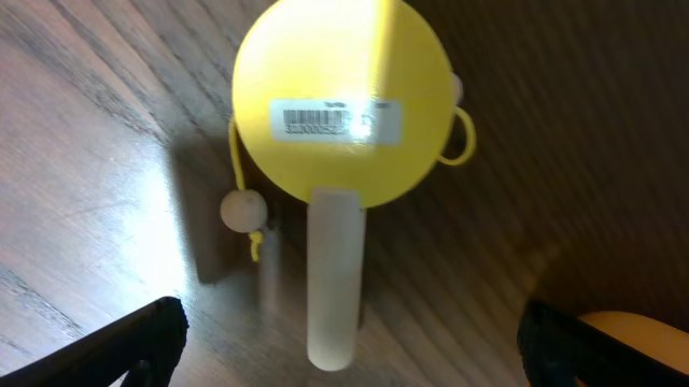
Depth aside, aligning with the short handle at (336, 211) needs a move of 0.00 m to the left and 0.03 m up.
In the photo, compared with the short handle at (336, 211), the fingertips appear lower.
